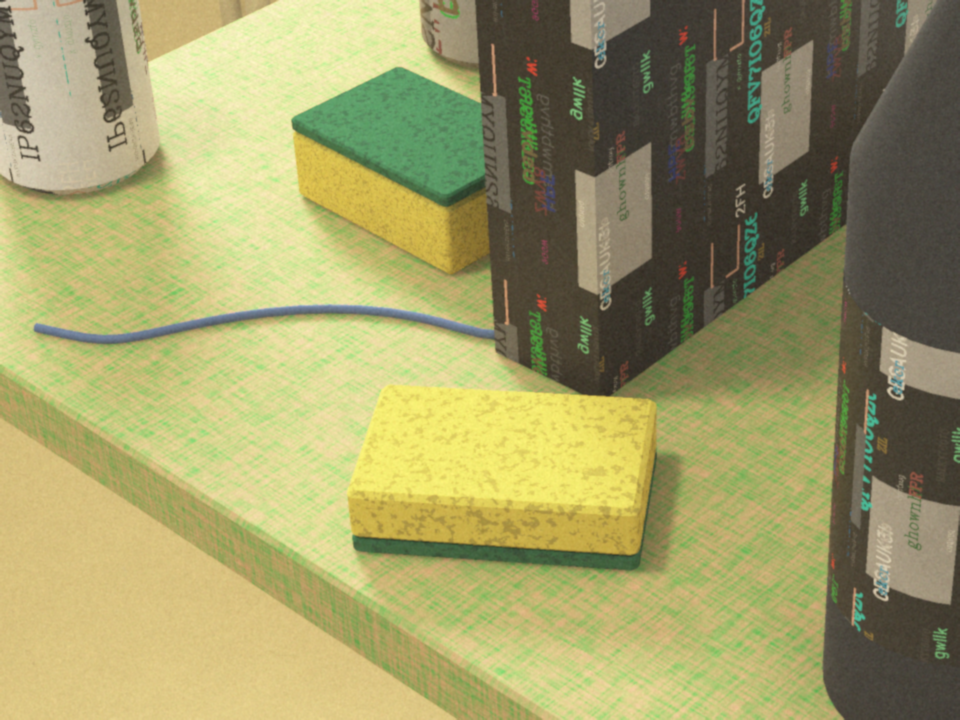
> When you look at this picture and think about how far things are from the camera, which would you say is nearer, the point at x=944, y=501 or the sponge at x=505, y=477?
the point at x=944, y=501
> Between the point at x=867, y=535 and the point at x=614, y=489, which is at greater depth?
the point at x=614, y=489
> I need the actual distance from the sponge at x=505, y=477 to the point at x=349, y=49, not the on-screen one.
about 0.377 m
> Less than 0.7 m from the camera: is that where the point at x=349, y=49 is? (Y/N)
N
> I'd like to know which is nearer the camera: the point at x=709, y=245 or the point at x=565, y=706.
the point at x=565, y=706
